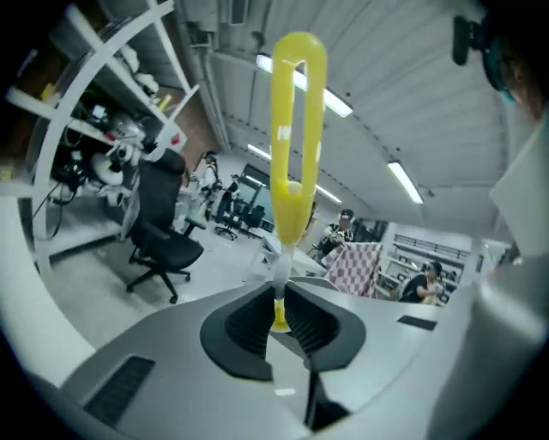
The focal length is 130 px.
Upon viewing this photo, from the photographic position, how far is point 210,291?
123.3cm

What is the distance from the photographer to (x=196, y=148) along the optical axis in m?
2.791

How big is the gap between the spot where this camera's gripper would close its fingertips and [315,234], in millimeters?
5073

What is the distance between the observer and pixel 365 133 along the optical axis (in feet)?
5.063

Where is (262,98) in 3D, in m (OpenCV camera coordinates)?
(-0.256, -2.218, 1.878)

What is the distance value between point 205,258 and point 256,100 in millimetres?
2991

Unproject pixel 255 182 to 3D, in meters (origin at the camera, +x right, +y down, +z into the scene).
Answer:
(-0.876, -1.459, 5.113)

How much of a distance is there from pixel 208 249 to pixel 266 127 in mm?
2981

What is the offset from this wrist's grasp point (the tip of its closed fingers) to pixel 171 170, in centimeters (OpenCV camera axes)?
(-93.7, -47.9, 81.7)

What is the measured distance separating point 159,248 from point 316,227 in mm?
4837

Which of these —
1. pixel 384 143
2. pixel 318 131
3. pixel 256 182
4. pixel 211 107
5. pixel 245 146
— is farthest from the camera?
pixel 256 182

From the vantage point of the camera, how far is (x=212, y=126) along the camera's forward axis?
2909 millimetres

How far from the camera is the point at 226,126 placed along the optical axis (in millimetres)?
3098

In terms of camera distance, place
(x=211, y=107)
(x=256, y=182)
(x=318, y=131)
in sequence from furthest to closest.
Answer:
(x=256, y=182) > (x=211, y=107) > (x=318, y=131)

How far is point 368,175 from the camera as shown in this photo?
259.8cm

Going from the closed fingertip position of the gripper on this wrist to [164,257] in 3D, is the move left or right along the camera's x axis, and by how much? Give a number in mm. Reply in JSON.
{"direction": "left", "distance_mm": 790}

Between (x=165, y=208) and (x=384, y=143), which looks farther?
(x=384, y=143)

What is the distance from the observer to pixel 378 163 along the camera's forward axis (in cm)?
207.6

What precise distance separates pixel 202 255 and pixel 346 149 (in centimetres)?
328.6

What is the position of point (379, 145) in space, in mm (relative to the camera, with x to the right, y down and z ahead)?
(1699, -1206, 1642)

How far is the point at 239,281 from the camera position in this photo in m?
1.716

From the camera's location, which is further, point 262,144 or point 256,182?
point 256,182

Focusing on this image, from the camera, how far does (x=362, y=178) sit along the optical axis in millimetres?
2837

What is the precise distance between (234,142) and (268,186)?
6.888 ft

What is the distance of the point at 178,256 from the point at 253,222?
3.870 metres

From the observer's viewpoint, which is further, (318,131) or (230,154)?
(230,154)

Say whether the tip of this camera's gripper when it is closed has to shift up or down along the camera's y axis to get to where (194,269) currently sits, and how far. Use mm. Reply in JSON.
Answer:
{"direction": "down", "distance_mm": 597}
